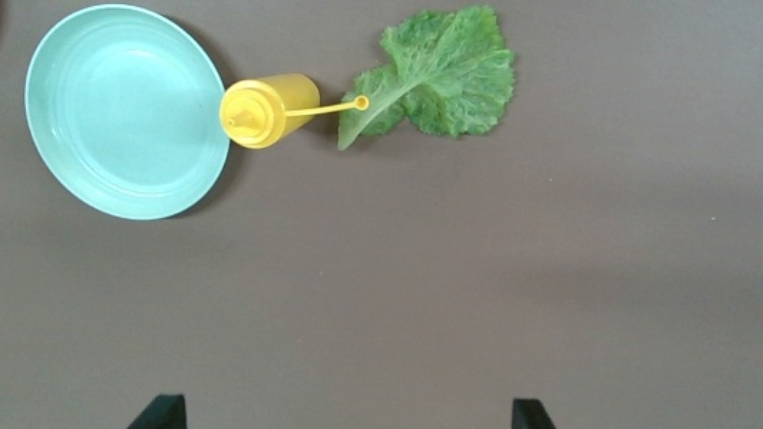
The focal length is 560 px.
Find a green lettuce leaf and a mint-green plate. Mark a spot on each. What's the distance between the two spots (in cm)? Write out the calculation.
Green lettuce leaf: pixel (446, 81), depth ≈ 48.5 cm
Mint-green plate: pixel (124, 91), depth ≈ 52.8 cm
Offset in the image plane ≈ 30.4 cm
Depth offset = 52.8 − 48.5 = 4.3 cm
Total distance = √(offset in the image plane² + depth offset²) = √(30.4² + 4.3²) = 30.7 cm
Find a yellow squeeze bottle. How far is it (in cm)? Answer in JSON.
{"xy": [264, 109], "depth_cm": 37.4}
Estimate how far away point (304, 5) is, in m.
0.496
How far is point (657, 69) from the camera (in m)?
0.482
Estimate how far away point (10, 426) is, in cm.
65.9
